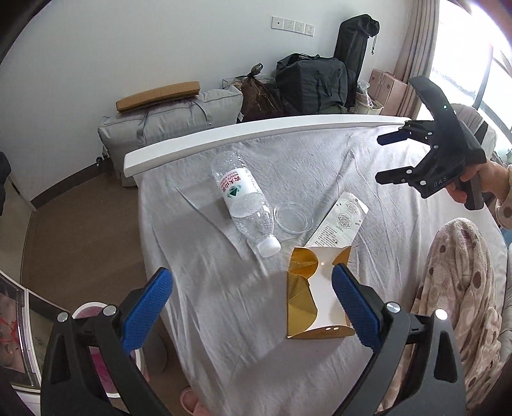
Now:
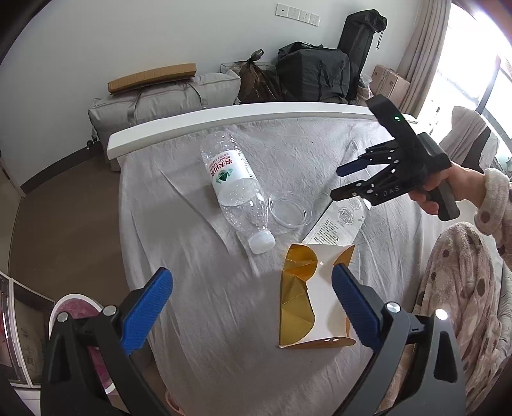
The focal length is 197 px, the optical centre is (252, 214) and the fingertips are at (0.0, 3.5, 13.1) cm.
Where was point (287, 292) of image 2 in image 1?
[293, 289]
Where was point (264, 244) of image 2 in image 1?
[271, 249]
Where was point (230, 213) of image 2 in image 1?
[240, 223]
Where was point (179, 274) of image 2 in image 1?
[198, 277]
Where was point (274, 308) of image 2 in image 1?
[281, 303]
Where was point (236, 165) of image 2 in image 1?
[244, 182]
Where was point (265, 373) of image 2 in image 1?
[275, 362]
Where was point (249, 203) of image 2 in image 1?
[257, 214]
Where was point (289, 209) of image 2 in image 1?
[292, 217]
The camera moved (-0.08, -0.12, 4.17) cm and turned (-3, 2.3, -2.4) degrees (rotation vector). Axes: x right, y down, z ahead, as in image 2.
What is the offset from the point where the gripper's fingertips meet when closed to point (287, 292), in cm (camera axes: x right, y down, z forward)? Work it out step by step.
In image 1: (293, 289)
Lens distortion: too large to triangulate
Depth by eye ≈ 22.8 cm
Right of the camera ≈ 4.3 cm
Down from the camera ≈ 9.6 cm
From the fingertips = (right, down, depth) − fingertips = (4.3, 9.6, 22.8) − (0.0, 3.5, 13.1) = (4.3, 6.1, 9.7) cm
Between the fingers? no
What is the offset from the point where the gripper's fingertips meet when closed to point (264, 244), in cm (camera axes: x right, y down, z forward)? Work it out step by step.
In image 1: (271, 249)
Lens distortion: small
With the camera's turn undone = (271, 249) rotated by (3, -2.3, 2.4) degrees = (262, 239)
Disparity in y = 239 − 244 = -5 px, too small to triangulate
Depth by eye ≈ 23.2 cm
Right of the camera = (x − centre x) × depth / focal length = (264 − 252) × 23.2 / 197 = 1.4 cm
Down from the camera = (y − centre y) × depth / focal length = (244 − 214) × 23.2 / 197 = 3.5 cm
From the fingertips = (right, down, depth) − fingertips = (1.4, 3.5, 23.2) − (0.0, 3.5, 13.1) = (1.4, 0.0, 10.1) cm
Between the fingers? no
